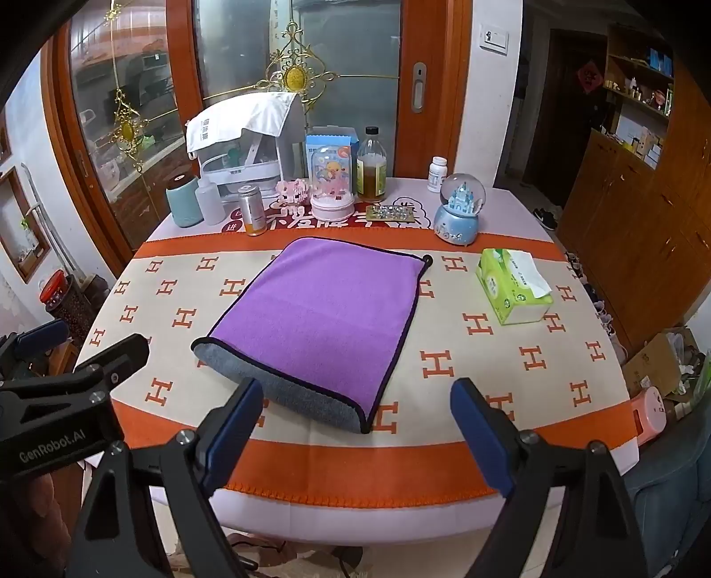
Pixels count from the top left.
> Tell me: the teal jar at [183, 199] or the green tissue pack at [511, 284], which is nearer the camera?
green tissue pack
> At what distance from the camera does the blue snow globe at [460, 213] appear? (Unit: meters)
0.517
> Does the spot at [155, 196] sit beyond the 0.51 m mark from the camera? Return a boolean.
True
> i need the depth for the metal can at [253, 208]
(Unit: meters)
0.544
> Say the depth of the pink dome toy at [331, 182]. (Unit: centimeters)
58.5
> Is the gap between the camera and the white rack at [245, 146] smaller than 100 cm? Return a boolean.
True
